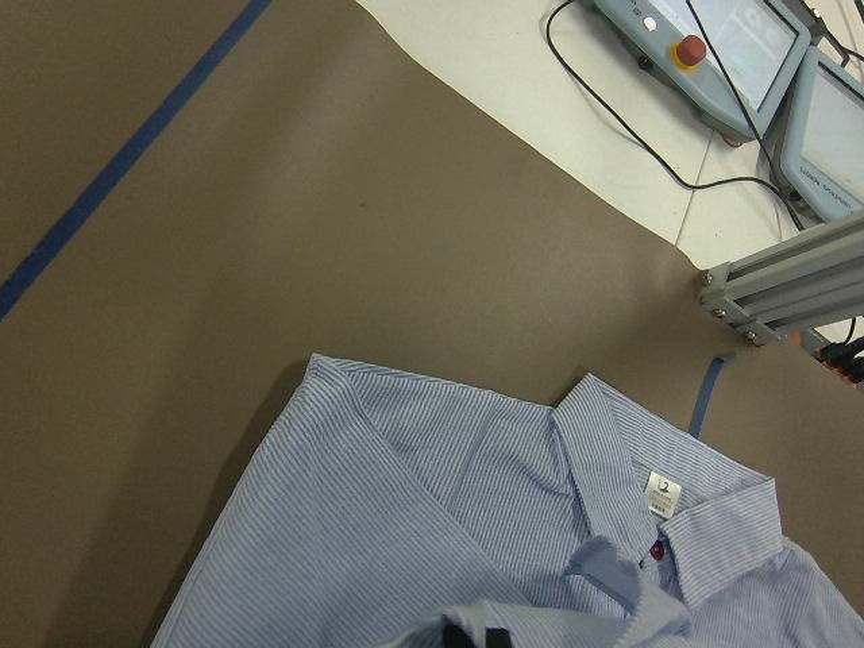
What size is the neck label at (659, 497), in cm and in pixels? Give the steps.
True size ≈ 2.6 cm
Edge pixels: (652, 512), (669, 479)
Size in pixels = √((669 - 652)² + (512 - 479)²) = 37 px
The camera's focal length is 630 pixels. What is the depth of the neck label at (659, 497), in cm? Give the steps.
Depth = focal length · true size / size in pixels = 630 · 2.6 / 37 = 44.3 cm
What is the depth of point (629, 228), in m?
0.471
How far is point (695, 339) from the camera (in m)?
0.468
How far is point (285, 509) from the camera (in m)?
0.318
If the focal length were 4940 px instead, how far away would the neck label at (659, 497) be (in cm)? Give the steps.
Depth = focal length · true size / size in pixels = 4940 · 2.6 / 37 = 347.1 cm
